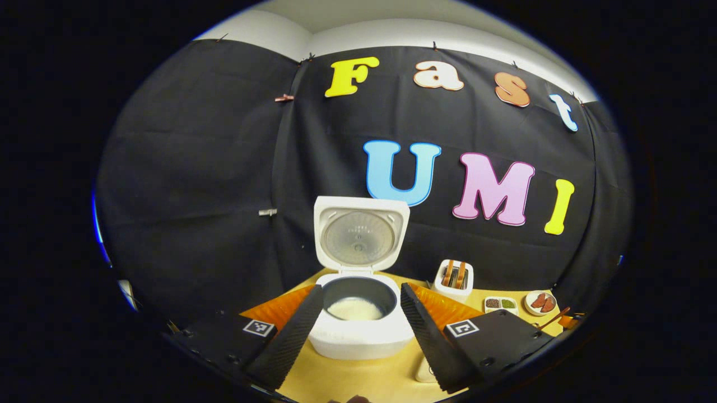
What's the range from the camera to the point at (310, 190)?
87.4 cm
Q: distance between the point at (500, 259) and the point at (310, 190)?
98.3 cm
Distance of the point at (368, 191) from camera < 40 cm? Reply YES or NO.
NO
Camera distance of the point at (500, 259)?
56.6 cm
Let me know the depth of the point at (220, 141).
56.3 cm
